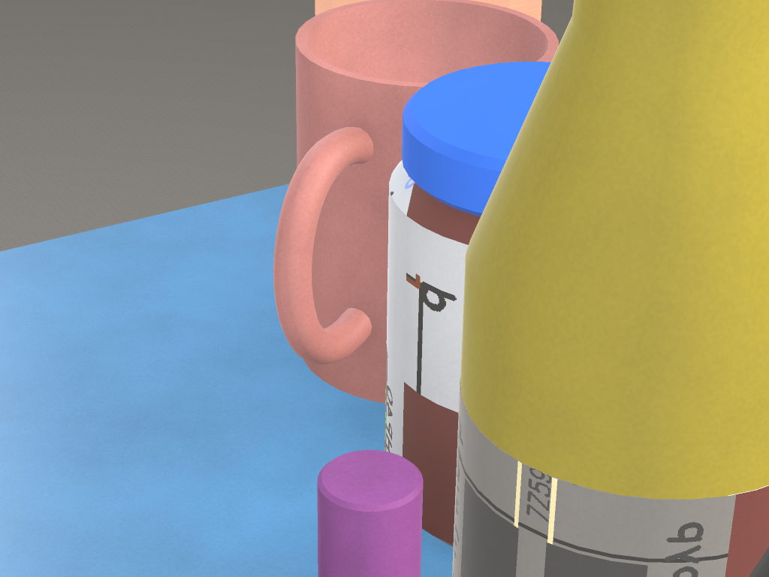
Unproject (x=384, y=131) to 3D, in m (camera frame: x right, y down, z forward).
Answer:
(0.000, -0.041, 0.443)

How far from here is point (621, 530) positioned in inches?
9.77

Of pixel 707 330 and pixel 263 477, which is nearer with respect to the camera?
pixel 707 330

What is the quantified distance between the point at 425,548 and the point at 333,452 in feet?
0.162

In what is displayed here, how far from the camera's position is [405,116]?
392 millimetres

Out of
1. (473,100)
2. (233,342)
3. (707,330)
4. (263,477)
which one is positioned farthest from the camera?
(233,342)

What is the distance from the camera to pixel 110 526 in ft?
1.408

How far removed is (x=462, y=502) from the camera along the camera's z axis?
0.274m

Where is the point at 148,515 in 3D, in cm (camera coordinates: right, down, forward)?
(-6.1, 5.9, 43.3)

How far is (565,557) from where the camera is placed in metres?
0.254

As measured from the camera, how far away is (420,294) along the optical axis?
1.281ft

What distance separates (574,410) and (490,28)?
270mm

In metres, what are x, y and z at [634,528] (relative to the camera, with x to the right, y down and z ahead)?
(0.037, 0.035, 0.248)

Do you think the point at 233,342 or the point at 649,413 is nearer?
the point at 649,413

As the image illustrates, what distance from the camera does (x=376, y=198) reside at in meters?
0.453

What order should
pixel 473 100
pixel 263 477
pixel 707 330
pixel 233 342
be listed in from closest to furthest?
pixel 707 330, pixel 473 100, pixel 263 477, pixel 233 342

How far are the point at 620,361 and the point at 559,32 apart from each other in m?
3.254

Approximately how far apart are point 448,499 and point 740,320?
185 millimetres

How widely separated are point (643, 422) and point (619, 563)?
0.025 m

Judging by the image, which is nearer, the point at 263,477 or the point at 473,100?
the point at 473,100

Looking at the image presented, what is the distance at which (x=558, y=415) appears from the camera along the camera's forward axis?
0.801 feet

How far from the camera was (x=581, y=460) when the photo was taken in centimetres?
24.5

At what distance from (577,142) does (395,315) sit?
173 mm
